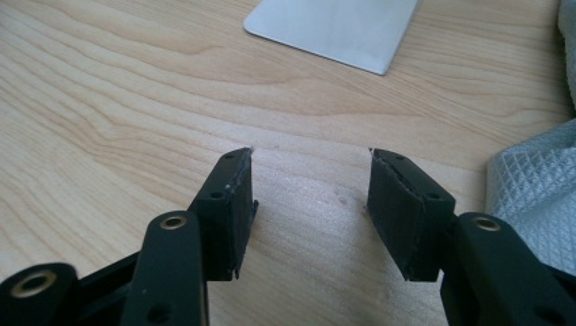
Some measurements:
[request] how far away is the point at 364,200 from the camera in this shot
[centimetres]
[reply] Roughly 11.2cm
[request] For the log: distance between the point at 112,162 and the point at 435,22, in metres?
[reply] Roughly 0.182m
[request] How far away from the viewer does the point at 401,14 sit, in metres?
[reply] Roughly 0.170m
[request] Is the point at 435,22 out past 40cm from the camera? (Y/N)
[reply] N
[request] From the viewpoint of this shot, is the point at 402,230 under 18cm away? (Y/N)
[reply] Y
